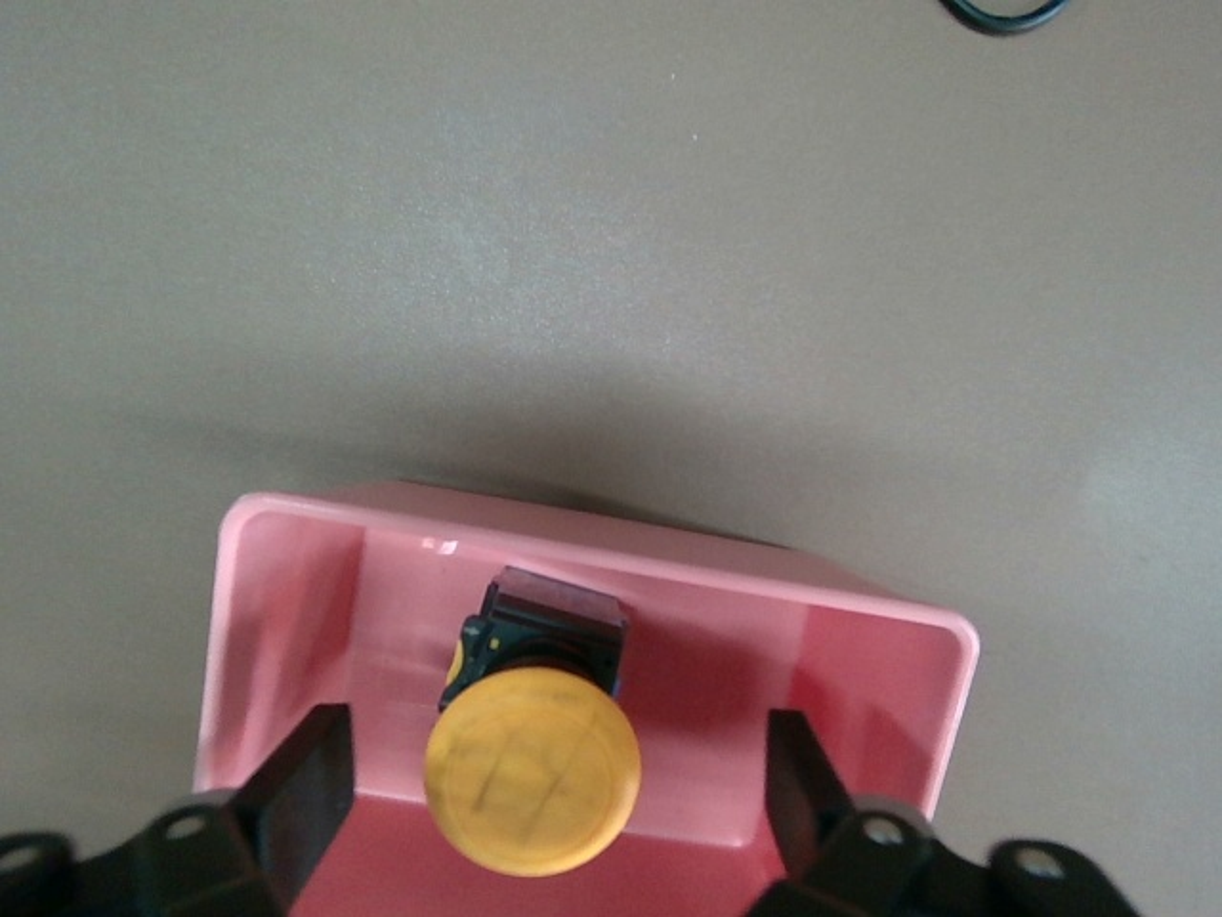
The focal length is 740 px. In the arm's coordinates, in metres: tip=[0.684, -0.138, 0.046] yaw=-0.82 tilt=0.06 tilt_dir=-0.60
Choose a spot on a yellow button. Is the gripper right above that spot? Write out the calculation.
Yellow button: pixel (531, 755)
Spot straight below the gripper: (567, 730)
Gap right in the image ~ -0.006 m
Gap up in the image ~ 0.013 m (measured in the arm's xy plane; from this camera angle, the point appears below the landing spot)
Image right, in the arm's axes = (cos(yaw), sin(yaw)) = (cos(-0.82), sin(-0.82)) = (0.682, -0.731)
Image up, in the arm's axes = (-sin(yaw), cos(yaw)) = (0.731, 0.682)
Move = gap right * image right + gap up * image up = -0.006 * (0.682, -0.731) + 0.013 * (0.731, 0.682) = (0.005, 0.013) m
Goal = tip + move = (0.684, -0.138) + (0.005, 0.013) = (0.689, -0.125) m
Length of the move = sqrt(0.005**2 + 0.013**2) = 0.014 m
Lined up (within 0.02 m)? 0.014 < 0.02, so yes
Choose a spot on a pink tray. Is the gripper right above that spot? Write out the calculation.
Pink tray: pixel (350, 587)
Spot straight below the gripper: (567, 730)
Gap right in the image ~ -0.057 m
Gap up in the image ~ 0.023 m
Image right, in the arm's axes = (cos(yaw), sin(yaw)) = (cos(-0.82), sin(-0.82)) = (0.682, -0.731)
Image up, in the arm's axes = (-sin(yaw), cos(yaw)) = (0.731, 0.682)
Move = gap right * image right + gap up * image up = -0.057 * (0.682, -0.731) + 0.023 * (0.731, 0.682) = (-0.022, 0.057) m
Goal = tip + move = (0.684, -0.138) + (-0.022, 0.057) = (0.662, -0.081) m
Length of the move = sqrt((-0.022)**2 + 0.057**2) = 0.061 m
Lined up (within 0.02 m)? 0.061 >= 0.02, so no
